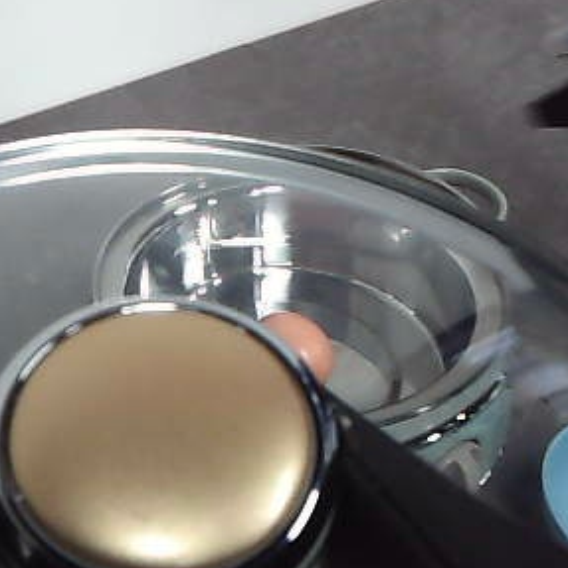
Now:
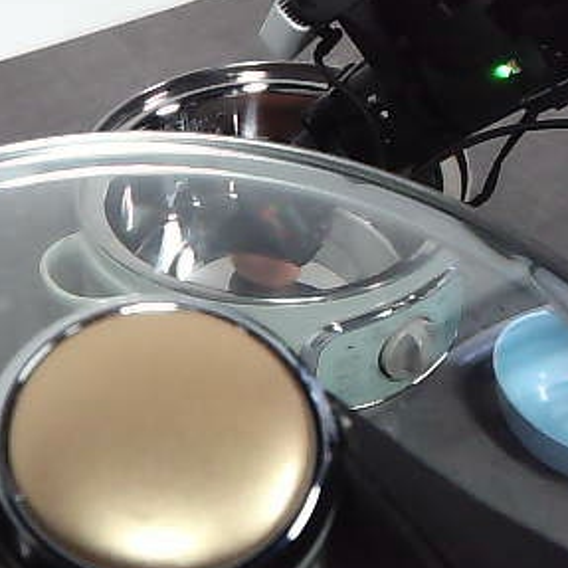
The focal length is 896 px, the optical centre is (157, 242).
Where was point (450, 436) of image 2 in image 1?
hidden
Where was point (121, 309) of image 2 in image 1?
moved
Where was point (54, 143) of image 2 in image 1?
moved
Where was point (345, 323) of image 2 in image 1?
hidden
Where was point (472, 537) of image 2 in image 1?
on the gripper
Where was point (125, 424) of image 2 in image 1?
moved
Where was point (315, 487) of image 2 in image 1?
on the gripper
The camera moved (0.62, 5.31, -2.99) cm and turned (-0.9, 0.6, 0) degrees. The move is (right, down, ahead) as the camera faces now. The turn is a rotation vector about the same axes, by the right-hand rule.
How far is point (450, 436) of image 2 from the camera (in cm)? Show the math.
Match in image 1: hidden, so can't triangulate
Estimated depth ≈ 54.7 cm
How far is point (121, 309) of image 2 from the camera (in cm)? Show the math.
Match in image 1: it moved, so can't triangulate
Estimated depth ≈ 11.1 cm
